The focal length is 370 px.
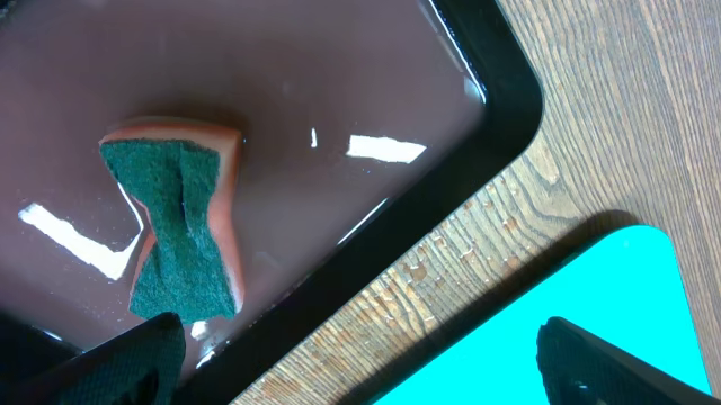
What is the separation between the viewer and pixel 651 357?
0.329 metres

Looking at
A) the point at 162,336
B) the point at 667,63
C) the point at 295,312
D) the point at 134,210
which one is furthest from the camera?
the point at 667,63

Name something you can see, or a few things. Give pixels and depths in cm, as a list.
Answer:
- maroon tray [337, 91]: 18.0 cm
- sponge [180, 225]: 15.9 cm

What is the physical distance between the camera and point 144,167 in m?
0.148

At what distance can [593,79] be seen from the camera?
0.217 metres

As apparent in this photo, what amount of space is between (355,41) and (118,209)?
139 millimetres

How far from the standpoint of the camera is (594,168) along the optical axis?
0.789 ft

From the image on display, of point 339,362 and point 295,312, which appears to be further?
point 339,362

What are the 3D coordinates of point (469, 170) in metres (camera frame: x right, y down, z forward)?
(0.055, -0.017, 0.188)

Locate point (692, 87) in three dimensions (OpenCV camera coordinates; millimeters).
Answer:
(216, -76, 237)

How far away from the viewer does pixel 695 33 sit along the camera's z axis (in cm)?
22.3

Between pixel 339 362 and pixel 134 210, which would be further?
pixel 339 362

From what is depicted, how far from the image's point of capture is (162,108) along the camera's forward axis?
0.164m

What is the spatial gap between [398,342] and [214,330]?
12.0 centimetres

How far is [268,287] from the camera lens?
0.685 ft

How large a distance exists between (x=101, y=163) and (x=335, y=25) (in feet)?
0.408

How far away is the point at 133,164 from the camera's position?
0.147 meters

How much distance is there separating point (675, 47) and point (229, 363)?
1.073 feet
